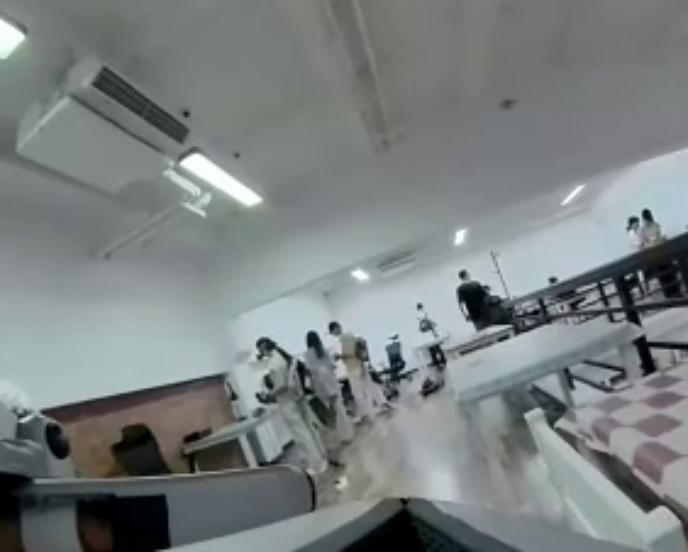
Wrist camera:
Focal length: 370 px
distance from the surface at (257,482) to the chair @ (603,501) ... 0.30 meters
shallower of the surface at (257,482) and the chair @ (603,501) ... the surface at (257,482)
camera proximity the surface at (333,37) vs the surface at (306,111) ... the surface at (333,37)
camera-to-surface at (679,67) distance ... 3.18 meters
